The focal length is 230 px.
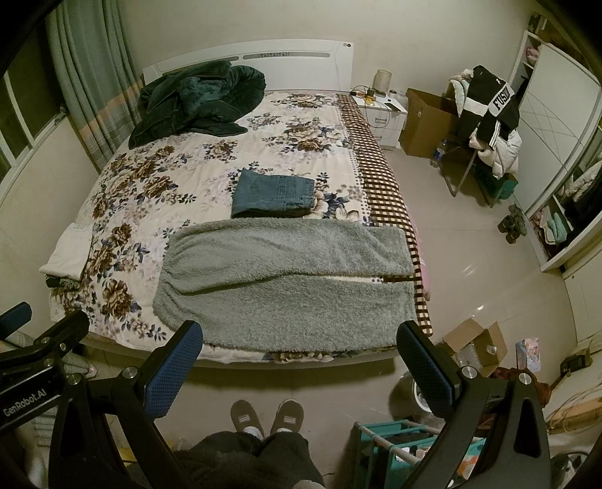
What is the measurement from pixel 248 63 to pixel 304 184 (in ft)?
4.37

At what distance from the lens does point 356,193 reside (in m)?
0.91

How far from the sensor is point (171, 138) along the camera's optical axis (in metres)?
1.12

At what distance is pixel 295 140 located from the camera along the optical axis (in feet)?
3.64

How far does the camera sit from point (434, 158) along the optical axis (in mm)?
1799

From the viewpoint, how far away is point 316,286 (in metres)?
0.72

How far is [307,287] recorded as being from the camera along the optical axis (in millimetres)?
716

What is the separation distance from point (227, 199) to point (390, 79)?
181.6 centimetres

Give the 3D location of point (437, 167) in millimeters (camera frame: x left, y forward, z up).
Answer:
(-1310, 1816, 856)

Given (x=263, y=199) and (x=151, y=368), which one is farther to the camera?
(x=263, y=199)

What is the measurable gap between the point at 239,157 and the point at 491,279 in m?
1.82

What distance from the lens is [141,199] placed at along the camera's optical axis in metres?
0.88

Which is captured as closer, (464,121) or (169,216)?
(169,216)

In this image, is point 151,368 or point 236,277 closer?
point 151,368

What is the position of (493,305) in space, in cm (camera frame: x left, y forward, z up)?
(-132.9, 115.5, -33.7)

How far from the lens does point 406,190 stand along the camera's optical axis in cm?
163.5

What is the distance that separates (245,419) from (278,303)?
64.2cm
